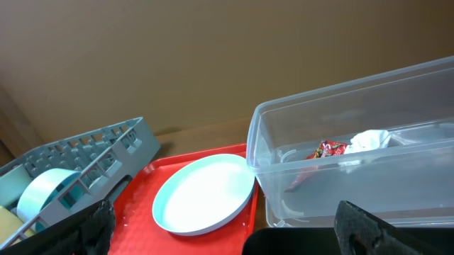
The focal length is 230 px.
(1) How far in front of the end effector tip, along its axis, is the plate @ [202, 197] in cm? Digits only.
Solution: 23.8
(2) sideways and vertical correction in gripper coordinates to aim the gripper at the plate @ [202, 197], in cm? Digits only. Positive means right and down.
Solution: [-4.0, 20.4]
